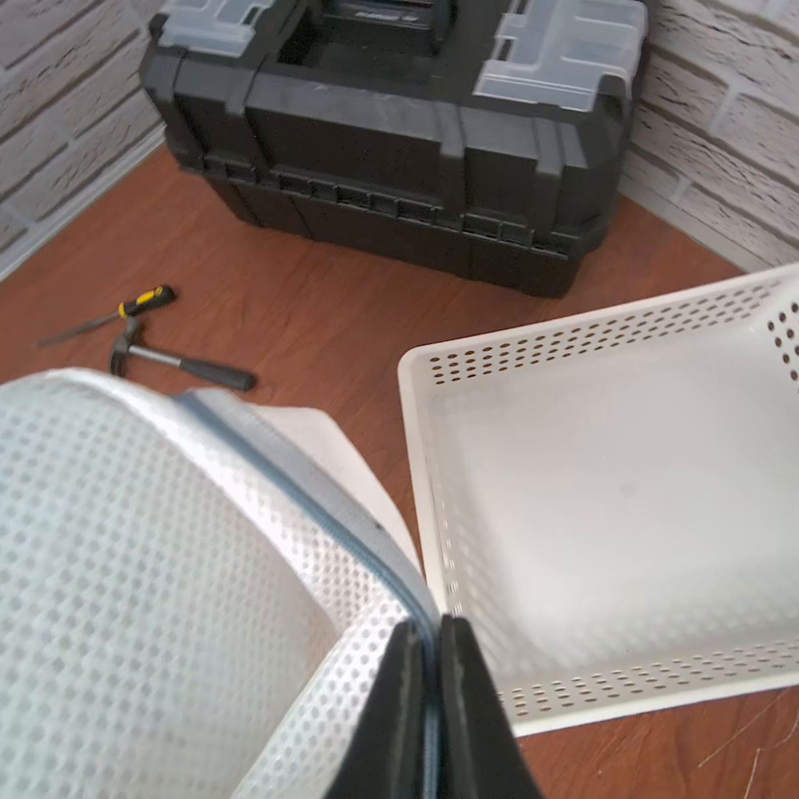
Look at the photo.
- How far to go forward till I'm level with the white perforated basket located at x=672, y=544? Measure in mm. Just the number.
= 215
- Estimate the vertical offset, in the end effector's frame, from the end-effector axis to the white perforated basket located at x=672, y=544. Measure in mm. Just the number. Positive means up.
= -180
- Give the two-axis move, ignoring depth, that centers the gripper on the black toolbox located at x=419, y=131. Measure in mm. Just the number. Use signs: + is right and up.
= -14, 100
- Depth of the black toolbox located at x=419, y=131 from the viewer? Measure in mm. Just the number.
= 326
